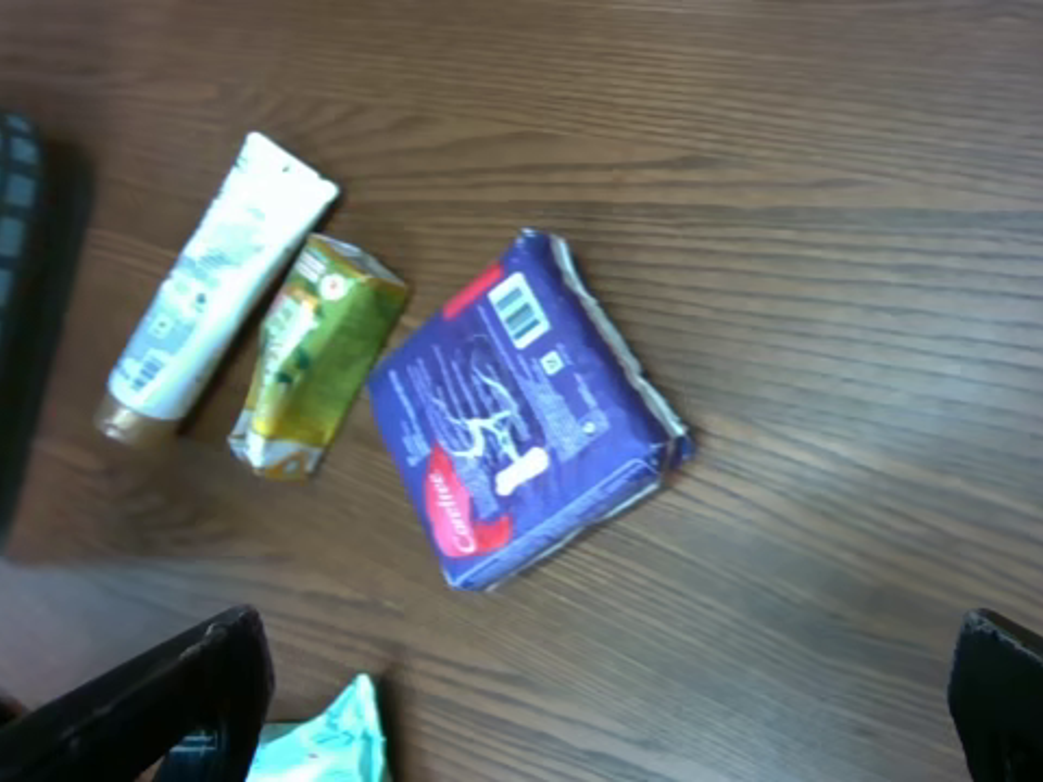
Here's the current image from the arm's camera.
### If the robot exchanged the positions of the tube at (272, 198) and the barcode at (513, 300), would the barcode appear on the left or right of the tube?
Left

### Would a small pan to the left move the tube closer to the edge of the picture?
No

